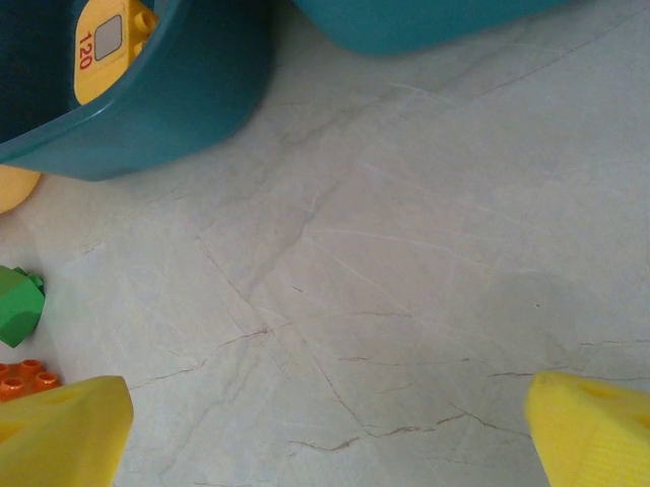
Q: If this photo were printed on thin paper and viewed from the printed side, on which side would the yellow brick near (111, 40) be: left or right?
A. right
B. left
A: B.
Q: Would the NumPy slice img[:, img.shape[1] // 2:] include the part of the dark teal bin near (193, 95)?
A. yes
B. no
A: B.
